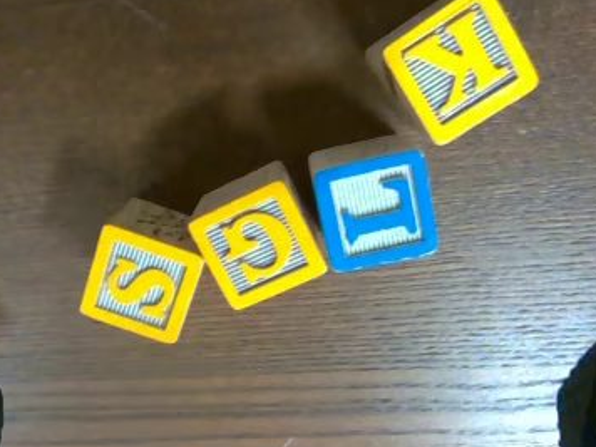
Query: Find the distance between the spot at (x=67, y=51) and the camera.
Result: Somewhere near 16.3 cm.
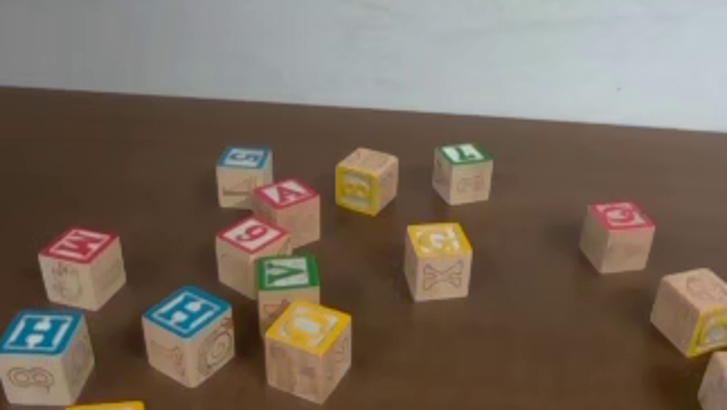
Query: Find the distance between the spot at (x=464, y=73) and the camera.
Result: Somewhere near 60.4 cm.
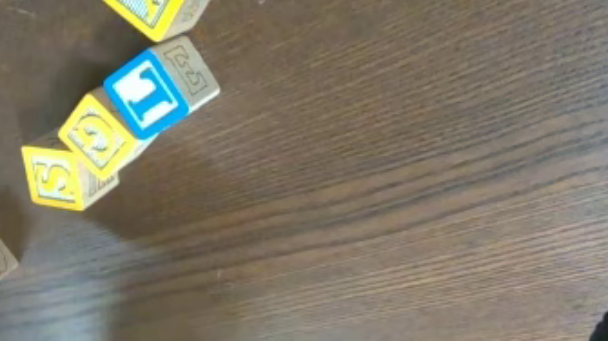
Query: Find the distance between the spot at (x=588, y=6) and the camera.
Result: Somewhere near 20.5 cm.
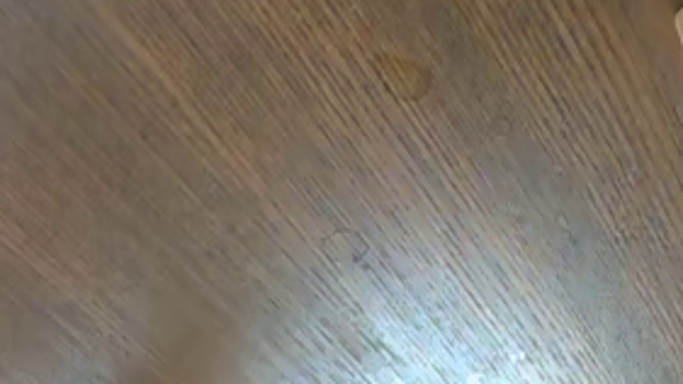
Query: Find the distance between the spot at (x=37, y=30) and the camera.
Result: Somewhere near 19.5 cm.
